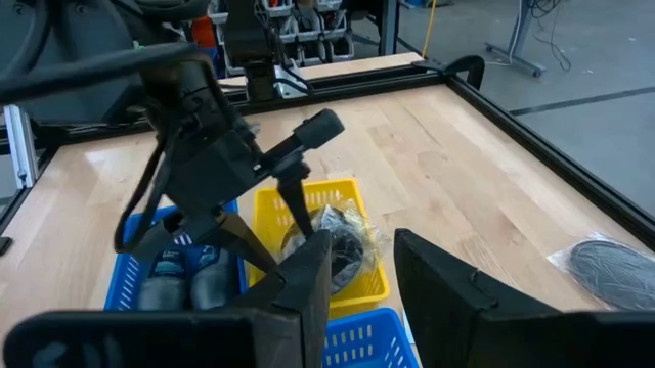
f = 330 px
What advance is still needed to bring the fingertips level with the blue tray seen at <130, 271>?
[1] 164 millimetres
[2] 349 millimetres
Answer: 1
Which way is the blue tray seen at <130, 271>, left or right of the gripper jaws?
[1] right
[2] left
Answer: 2
